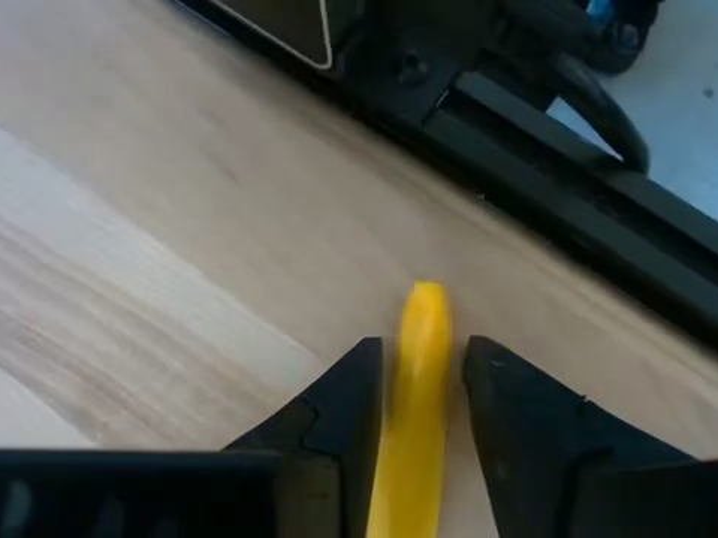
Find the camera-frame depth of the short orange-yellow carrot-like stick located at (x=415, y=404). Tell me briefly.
Estimated at 103 millimeters.
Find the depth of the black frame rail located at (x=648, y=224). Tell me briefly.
Estimated at 109 millimeters.
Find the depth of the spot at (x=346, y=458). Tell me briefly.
Estimated at 61 millimeters.
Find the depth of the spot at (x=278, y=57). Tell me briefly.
Estimated at 123 millimeters.
